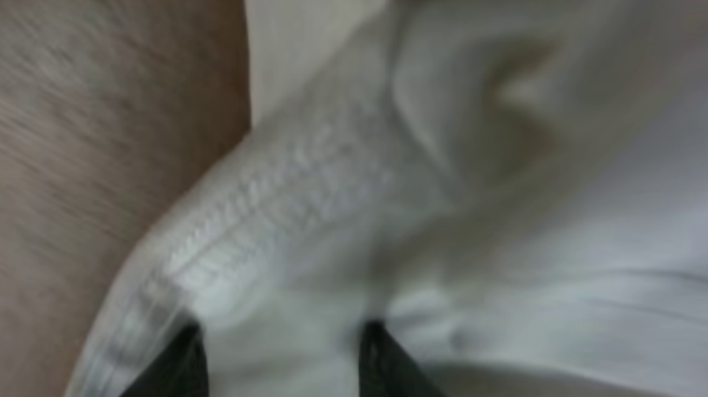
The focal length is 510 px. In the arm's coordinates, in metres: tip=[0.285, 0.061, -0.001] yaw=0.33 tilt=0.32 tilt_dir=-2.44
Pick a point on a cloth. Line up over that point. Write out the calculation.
Cloth: pixel (500, 188)
Spot straight below the gripper: (290, 331)
Error right in the image ≈ 0.031 m
Error up in the image ≈ 0.038 m
Image right, in the arm's axes = (cos(yaw), sin(yaw)) = (cos(0.33), sin(0.33)) = (0.946, 0.324)
Image up, in the arm's axes = (-sin(yaw), cos(yaw)) = (-0.324, 0.946)
Move = error right × image right + error up × image up = 0.031 × (0.946, 0.324) + 0.038 × (-0.324, 0.946) = (0.017, 0.046) m
Goal = tip + move = (0.285, 0.061) + (0.017, 0.046) = (0.302, 0.107) m
Length of the move = √(0.017² + 0.046²) = 0.049 m
Lined up before moving (within 0.02 m)? 0.049 ≥ 0.02, so no
